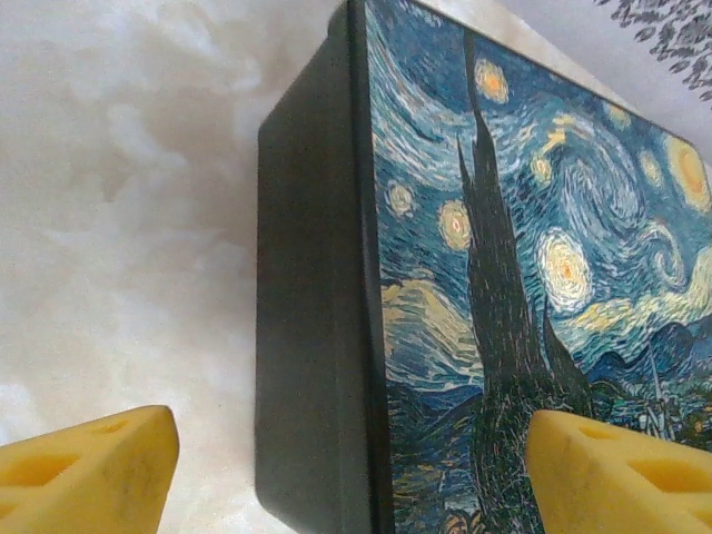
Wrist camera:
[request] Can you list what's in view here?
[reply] decorated dark box, yellow gripper fingers, marbled pale surface, patterned grey-white material
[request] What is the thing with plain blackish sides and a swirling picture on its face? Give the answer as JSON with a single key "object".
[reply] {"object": "a box with a Starry Night picture on it"}
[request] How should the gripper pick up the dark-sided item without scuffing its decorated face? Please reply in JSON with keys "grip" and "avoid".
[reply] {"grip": "hold it gently by its plain dark sides", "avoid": "scraping or pressing on the printed picture"}
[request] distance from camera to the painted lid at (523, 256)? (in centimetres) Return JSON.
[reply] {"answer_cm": 14.7}
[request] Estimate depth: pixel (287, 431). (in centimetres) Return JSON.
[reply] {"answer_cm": 14.9}
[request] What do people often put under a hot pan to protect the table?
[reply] a trivet
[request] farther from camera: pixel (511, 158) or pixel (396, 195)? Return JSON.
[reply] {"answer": "pixel (511, 158)"}
